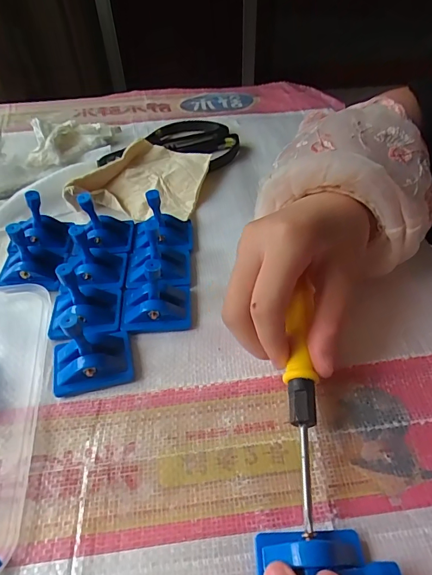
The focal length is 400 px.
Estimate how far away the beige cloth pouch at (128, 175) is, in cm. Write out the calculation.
Edges: (66, 183), (196, 206)
Real span ≈ 11.3 cm
Apparent span = √((196 - 66)² + (206 - 183)²) = 132 px
Distance = focal length · real span / apparent span = 400 · 11.3 / 132 = 34.2 cm
